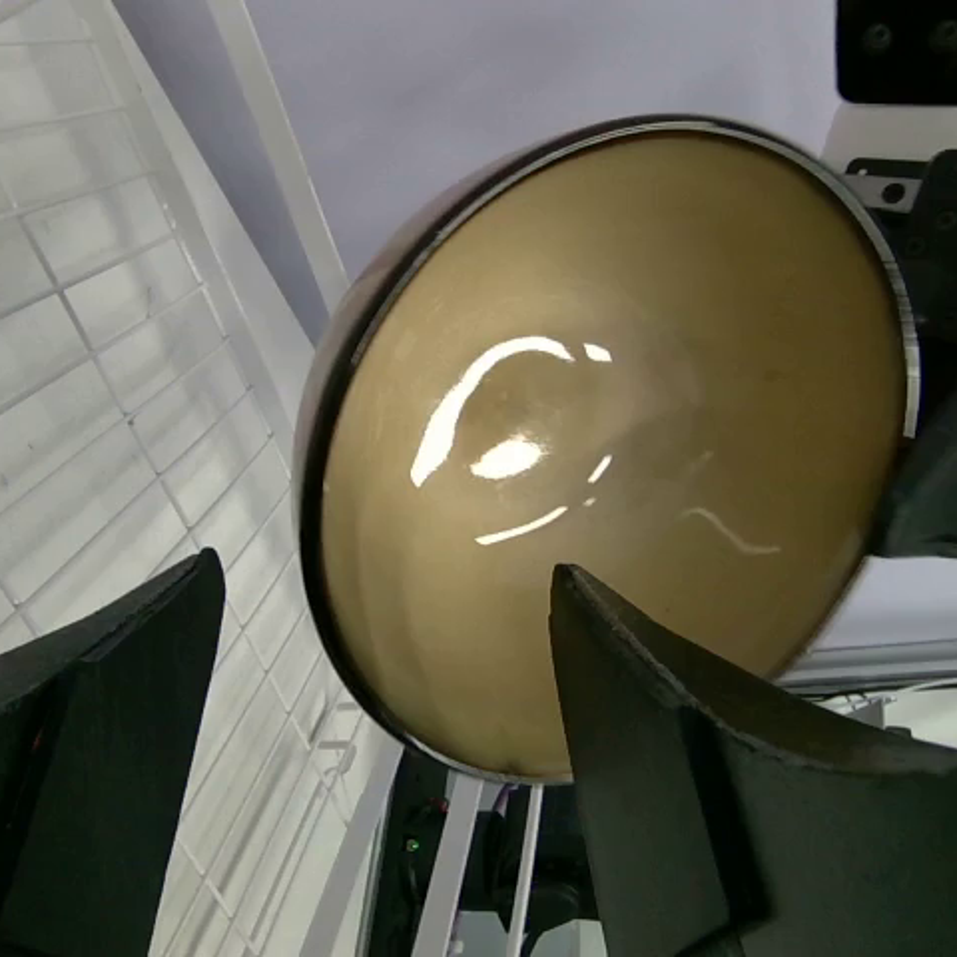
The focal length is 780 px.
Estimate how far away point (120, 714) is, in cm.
9.9
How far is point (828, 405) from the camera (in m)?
0.16
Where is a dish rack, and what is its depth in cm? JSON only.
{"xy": [30, 389], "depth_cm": 30.7}
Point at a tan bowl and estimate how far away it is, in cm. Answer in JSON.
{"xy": [625, 363], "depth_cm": 16.4}
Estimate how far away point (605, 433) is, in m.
0.17
